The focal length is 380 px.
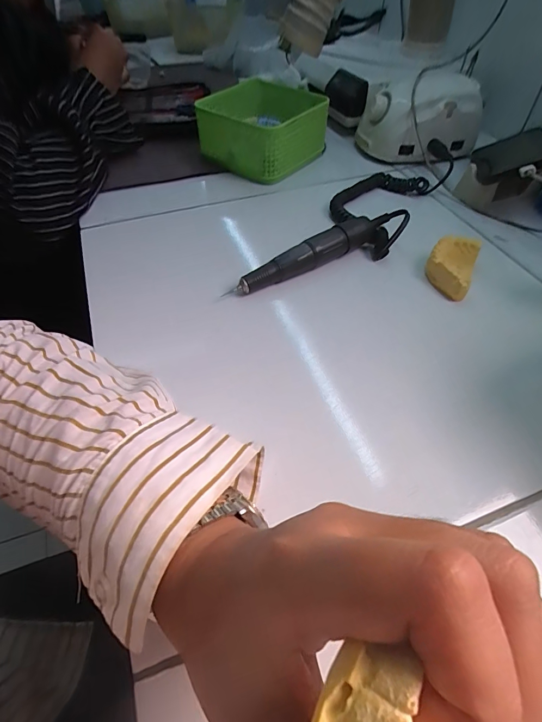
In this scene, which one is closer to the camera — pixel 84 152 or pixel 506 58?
pixel 84 152

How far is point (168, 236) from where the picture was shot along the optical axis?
0.453 metres

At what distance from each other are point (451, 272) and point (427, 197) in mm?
174

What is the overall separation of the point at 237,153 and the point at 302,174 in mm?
87

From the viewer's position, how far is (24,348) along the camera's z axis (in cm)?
22.7

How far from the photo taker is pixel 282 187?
0.470 meters

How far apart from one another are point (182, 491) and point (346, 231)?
293 mm

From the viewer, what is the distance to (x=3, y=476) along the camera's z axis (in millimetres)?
206

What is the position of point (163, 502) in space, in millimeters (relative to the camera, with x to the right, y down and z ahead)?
(-44, 58, 159)

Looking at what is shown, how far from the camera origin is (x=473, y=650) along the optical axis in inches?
2.50

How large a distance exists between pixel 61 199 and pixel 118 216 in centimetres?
5.7

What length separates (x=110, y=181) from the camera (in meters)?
0.469

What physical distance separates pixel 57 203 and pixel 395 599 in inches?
18.27

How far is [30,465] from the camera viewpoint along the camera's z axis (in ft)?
0.619

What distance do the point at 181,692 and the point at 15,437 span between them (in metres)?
0.148

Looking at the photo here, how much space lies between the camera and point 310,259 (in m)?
0.357

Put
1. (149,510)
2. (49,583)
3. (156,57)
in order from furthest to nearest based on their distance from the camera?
(156,57) → (49,583) → (149,510)

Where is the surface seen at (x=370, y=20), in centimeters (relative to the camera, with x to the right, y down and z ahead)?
(17.8, -61.0, 68.8)

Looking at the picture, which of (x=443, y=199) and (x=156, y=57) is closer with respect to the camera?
(x=443, y=199)

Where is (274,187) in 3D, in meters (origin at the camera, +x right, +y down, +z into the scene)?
(0.004, -0.211, 0.467)

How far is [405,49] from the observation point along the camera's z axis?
21.98 inches

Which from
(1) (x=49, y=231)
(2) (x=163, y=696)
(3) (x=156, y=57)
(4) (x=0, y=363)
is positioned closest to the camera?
(2) (x=163, y=696)

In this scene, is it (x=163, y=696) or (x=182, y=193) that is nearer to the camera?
(x=163, y=696)
